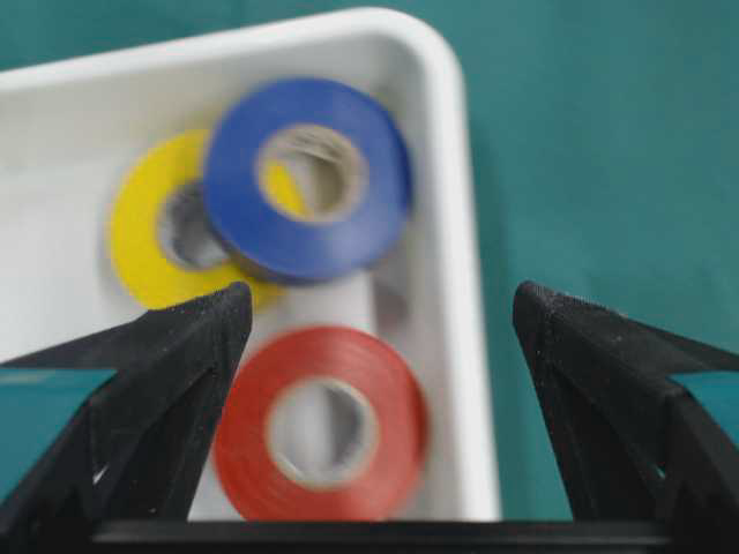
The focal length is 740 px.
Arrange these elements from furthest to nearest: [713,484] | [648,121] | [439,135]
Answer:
[648,121], [439,135], [713,484]

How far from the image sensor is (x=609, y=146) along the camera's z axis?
272 millimetres

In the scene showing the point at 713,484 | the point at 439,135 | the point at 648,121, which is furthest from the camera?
the point at 648,121

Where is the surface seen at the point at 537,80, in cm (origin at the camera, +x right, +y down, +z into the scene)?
(6.9, -7.3, 27.9)

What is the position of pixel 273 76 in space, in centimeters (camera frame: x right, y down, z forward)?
(-3.1, -7.2, 27.0)

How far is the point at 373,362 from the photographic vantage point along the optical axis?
0.825 ft

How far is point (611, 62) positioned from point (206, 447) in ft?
0.706

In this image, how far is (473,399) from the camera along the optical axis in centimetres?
23.2

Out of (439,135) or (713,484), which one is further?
(439,135)

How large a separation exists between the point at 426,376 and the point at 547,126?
0.343 ft

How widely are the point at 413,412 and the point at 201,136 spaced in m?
0.130

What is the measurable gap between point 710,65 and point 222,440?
8.68 inches

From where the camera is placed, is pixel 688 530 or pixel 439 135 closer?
pixel 688 530

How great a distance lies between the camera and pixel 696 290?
0.857 ft

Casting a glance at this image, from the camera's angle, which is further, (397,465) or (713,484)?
(397,465)

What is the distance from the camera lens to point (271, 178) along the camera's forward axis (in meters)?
0.269

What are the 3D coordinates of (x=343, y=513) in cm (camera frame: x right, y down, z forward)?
(-0.5, 8.1, 24.5)

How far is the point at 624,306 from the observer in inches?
10.44

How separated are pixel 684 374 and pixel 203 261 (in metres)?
0.200

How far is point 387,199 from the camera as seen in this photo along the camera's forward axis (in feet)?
0.841

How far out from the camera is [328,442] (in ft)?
0.910

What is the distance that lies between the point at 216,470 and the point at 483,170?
145mm

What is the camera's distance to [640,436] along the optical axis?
0.102 metres
